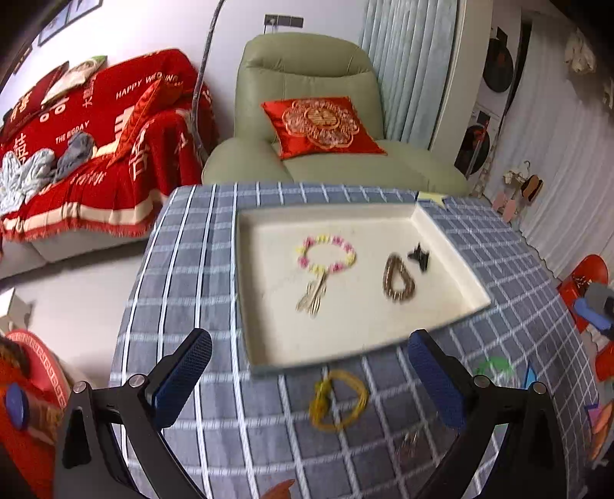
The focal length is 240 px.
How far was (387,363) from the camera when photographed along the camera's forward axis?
0.677ft

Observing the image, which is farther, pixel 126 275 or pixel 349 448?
pixel 126 275

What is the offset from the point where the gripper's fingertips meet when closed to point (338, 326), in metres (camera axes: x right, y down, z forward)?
(0.029, 0.029, 0.096)

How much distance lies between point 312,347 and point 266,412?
74mm

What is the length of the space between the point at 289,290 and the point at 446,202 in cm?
42.6

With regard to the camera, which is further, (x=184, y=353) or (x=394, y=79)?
(x=394, y=79)

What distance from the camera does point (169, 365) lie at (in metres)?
0.072

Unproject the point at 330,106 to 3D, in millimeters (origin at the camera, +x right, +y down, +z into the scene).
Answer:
(87, -662, 846)

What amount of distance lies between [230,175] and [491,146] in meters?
2.288

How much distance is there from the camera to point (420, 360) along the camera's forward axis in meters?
0.091

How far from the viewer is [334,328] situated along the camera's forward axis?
0.225 m

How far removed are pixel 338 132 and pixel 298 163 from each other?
0.237m

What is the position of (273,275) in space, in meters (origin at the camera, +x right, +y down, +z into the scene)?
(-0.041, 0.014, 0.264)

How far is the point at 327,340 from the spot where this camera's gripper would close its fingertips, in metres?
0.095

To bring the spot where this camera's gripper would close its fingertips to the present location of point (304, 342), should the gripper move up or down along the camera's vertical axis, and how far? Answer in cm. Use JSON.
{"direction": "down", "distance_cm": 4.0}

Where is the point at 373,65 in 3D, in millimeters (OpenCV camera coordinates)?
(395, -1221, 1049)

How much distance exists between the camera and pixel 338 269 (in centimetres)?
27.6

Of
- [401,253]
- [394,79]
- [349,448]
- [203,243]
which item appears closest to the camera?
[349,448]

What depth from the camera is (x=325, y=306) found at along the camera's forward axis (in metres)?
0.241

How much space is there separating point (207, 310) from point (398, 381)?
0.665 feet

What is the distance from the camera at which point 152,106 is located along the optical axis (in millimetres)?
588

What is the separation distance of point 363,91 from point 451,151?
617 millimetres

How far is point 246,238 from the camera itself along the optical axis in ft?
0.983

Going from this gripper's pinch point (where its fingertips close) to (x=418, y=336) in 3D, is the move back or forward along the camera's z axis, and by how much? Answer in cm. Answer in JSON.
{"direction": "back", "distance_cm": 3.3}

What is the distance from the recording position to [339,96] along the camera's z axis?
939mm

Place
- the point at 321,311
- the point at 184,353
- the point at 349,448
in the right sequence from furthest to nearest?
the point at 321,311
the point at 349,448
the point at 184,353

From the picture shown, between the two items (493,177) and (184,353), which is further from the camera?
(493,177)
